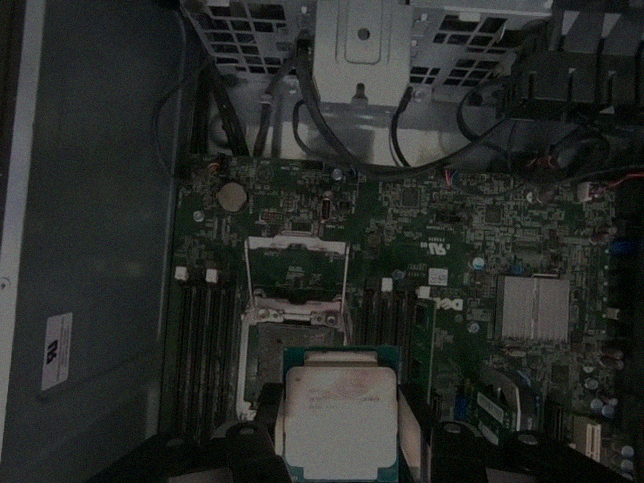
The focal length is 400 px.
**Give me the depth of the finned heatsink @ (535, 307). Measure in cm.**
26.1

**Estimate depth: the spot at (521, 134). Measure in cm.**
27.8

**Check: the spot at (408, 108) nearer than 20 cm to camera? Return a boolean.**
False

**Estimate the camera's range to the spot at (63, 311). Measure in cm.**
17.0

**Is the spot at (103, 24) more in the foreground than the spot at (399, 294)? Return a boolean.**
True

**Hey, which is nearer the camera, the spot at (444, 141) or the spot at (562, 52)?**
spot at (562, 52)

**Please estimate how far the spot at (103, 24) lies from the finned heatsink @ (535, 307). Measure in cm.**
28.9

